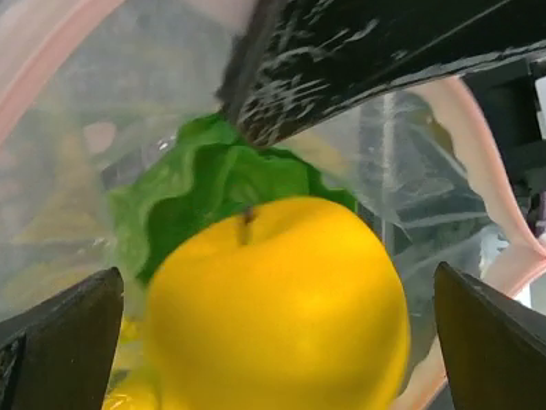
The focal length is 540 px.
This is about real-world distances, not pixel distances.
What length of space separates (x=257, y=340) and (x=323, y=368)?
17 mm

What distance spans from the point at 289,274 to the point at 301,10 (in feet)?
0.215

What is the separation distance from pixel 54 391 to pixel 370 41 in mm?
89

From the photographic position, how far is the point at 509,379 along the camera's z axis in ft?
0.322

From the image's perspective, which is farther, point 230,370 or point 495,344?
point 230,370

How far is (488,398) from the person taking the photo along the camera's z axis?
0.355 ft

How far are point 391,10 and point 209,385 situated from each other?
0.324 feet

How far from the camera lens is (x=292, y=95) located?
10.3 centimetres

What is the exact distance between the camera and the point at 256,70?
0.318 feet

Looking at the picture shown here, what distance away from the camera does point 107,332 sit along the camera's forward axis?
0.452 feet

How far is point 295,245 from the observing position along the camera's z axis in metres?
0.136

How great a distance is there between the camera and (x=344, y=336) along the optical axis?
13.1cm

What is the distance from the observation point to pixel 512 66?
0.307 meters

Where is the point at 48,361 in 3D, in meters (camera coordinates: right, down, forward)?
(-0.043, 0.030, 0.103)

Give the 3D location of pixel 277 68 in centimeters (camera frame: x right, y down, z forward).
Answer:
(0.1, -2.4, 9.6)

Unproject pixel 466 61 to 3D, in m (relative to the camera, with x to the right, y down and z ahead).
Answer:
(0.035, -0.026, 0.098)

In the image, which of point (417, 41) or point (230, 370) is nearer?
point (417, 41)

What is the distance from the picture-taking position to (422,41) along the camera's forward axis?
96 mm

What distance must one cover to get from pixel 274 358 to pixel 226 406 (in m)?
0.021

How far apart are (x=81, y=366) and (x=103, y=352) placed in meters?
0.015

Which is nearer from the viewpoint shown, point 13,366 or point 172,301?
point 13,366
